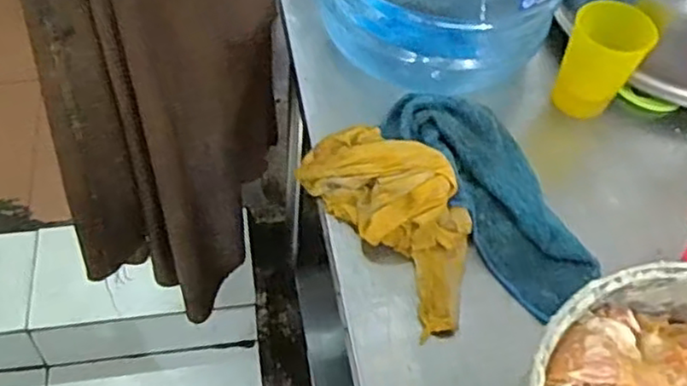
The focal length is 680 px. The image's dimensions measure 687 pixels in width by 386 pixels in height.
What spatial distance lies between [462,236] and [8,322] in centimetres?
82.9

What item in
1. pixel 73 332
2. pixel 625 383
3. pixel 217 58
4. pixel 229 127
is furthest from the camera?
pixel 73 332

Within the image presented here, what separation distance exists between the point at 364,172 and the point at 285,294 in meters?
0.861

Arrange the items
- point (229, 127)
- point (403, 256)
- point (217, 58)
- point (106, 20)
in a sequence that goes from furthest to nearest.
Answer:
point (229, 127) → point (217, 58) → point (403, 256) → point (106, 20)

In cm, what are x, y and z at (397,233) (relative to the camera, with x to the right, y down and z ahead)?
(4.8, 3.6, 63.5)

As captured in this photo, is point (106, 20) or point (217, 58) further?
point (217, 58)

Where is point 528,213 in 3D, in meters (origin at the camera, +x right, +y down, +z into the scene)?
(0.175, 0.018, 0.670)

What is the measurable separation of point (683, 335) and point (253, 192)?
0.926 m

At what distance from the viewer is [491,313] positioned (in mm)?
633

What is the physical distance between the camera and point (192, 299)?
97.4 centimetres

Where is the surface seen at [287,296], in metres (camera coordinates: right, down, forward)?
(-0.123, 0.219, 1.466)

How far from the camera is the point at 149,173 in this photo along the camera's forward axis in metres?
0.789

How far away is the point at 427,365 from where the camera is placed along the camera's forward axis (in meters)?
0.601

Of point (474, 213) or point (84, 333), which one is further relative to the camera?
point (84, 333)

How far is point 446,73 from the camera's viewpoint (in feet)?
2.481

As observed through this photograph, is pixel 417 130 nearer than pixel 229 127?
Yes

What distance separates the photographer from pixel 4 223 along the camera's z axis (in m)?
1.299

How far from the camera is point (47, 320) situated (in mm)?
1170

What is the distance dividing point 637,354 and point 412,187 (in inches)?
8.56

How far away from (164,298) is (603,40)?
0.707 meters

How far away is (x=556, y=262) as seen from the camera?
2.166 ft

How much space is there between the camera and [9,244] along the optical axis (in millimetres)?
1159

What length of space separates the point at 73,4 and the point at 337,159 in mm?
288
